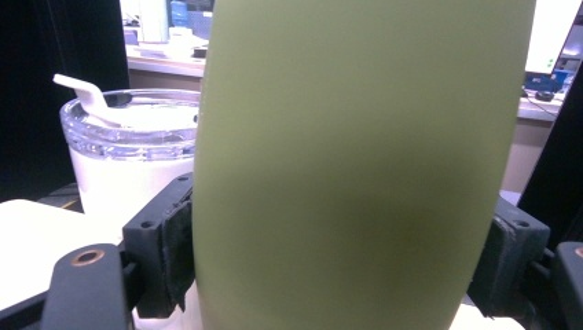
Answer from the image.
Question: please estimate depth for the tall green metal bottle near [358, 165]
Answer: 0.052 meters

Question: please estimate depth for the spot at [173, 195]
Answer: 0.083 meters

Question: please estimate depth for the spot at [96, 62]
Answer: 1.184 meters

Question: please estimate depth for the spot at [429, 74]
Answer: 0.048 meters

Question: please estimate depth for the spot at [157, 83]
Answer: 1.574 meters

Question: please estimate depth for the spot at [180, 14]
Answer: 3.604 meters

Question: How far does the spot at [120, 202] lie from the point of view of this shot?
Answer: 0.158 meters

Question: Distance of the spot at [32, 215] from the lens?
Answer: 0.475 meters

